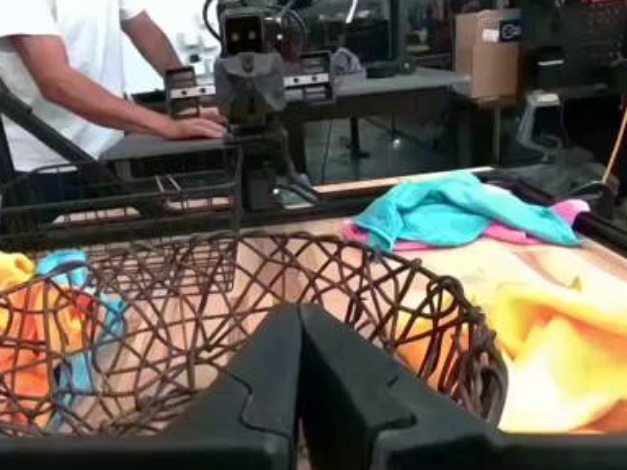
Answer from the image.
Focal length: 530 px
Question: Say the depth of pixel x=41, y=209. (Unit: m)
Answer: around 0.71 m

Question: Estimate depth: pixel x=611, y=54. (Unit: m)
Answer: around 2.65 m

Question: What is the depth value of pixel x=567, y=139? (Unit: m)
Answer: around 2.95 m

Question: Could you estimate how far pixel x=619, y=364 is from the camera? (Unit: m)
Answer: around 0.36 m

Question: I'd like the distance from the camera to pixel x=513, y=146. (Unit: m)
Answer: around 2.86 m

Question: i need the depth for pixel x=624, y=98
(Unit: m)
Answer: around 2.71 m

